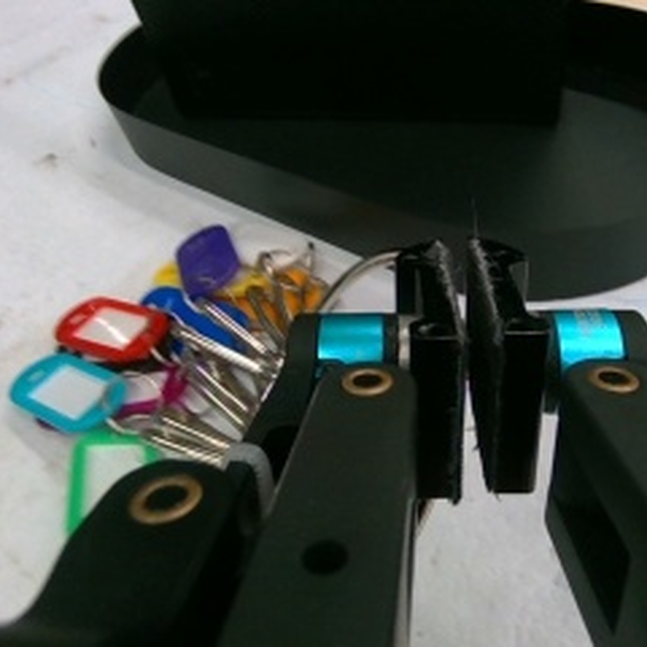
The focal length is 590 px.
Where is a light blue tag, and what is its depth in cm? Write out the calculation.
Pixel: (63, 392)
Endpoints: (51, 426), (84, 361)
Size in the image = √((84 - 51)² + (426 - 361)²) = 73 px
Physical size ≈ 2.2 cm
Distance = focal length · physical size / size in the image = 590 · 2.2 / 73 = 17.8 cm
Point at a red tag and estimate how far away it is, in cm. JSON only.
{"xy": [109, 327], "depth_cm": 19.1}
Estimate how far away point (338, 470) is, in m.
0.06
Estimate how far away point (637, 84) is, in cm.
25.8
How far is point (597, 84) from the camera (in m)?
0.27
